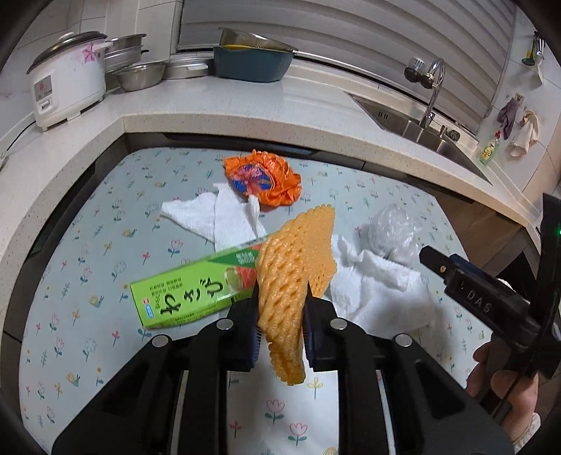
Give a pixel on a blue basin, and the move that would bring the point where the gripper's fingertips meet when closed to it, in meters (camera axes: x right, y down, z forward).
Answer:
(252, 63), offset (-0.080, -0.501, 0.351)

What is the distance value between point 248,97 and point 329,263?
41.8 centimetres

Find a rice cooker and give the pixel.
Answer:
(67, 81)

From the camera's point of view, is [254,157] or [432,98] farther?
[432,98]

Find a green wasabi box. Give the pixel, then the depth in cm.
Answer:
(189,291), 16.7 cm

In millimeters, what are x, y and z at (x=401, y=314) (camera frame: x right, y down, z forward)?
(139, 101, 206)

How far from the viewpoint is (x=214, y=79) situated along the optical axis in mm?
523

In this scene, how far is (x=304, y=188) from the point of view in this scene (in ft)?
1.079

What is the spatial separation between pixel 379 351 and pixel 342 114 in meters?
0.497

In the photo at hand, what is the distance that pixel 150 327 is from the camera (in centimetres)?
14.5

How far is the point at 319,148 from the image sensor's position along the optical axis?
0.370 m

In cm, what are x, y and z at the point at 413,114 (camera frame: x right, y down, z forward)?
(62.7, -53.2, 78.2)

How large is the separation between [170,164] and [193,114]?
9.6 cm

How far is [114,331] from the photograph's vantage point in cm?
14.3

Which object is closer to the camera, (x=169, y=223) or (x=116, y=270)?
(x=116, y=270)

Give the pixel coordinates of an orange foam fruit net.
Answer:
[298,259]

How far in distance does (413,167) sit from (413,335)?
0.341m

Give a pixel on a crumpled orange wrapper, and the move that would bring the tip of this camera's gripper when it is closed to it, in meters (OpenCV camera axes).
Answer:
[267, 175], offset (-0.020, -0.109, 0.176)

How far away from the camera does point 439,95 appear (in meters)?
0.719

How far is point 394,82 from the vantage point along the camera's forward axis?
726 millimetres

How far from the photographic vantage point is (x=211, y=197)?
272mm

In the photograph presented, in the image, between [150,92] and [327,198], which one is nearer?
[327,198]
